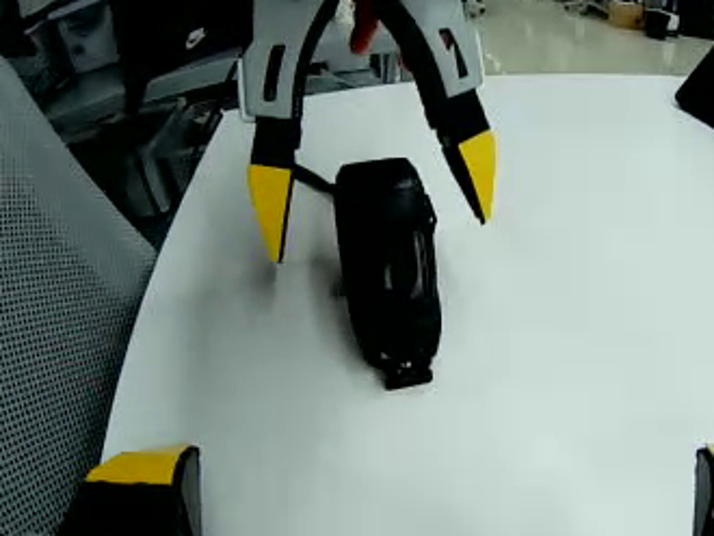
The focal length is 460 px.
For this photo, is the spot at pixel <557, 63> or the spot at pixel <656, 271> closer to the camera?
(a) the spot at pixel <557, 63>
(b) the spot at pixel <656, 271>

b

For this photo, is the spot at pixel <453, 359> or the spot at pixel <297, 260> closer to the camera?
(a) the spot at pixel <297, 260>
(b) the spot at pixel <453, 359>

b

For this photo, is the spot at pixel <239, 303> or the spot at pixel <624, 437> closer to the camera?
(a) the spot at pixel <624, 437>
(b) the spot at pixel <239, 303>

a

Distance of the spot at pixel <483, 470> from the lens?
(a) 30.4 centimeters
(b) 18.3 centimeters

b

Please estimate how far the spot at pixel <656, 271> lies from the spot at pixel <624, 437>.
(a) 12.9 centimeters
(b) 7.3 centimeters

a

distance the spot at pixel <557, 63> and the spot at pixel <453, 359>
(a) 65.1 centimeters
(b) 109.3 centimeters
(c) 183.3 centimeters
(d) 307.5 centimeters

d

